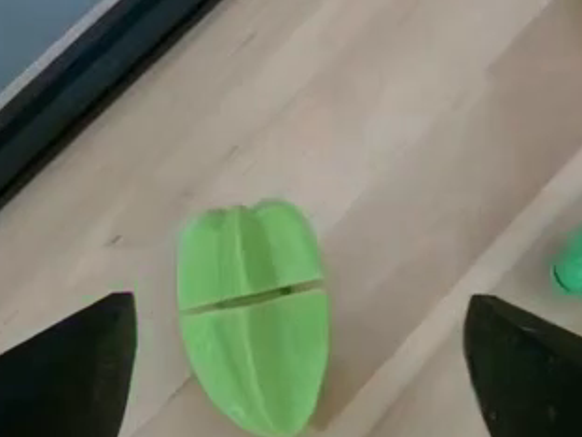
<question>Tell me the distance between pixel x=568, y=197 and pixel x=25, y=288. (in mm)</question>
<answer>About 208 mm, straight-line.</answer>
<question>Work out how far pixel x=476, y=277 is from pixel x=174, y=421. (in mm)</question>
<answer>Roughly 122 mm.</answer>
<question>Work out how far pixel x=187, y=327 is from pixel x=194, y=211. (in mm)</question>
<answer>Roughly 55 mm.</answer>
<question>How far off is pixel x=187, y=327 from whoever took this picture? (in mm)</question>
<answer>The camera is 189 mm from pixel x=187, y=327.</answer>
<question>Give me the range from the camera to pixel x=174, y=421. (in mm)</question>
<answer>212 mm.</answer>
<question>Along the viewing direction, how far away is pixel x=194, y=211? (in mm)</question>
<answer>About 230 mm.</answer>
